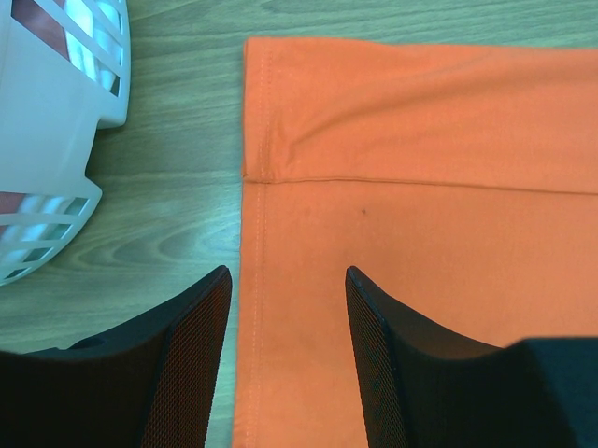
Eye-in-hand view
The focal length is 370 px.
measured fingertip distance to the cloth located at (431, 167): 16 cm
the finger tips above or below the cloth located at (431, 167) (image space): below
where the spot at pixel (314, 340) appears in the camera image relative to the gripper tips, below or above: below
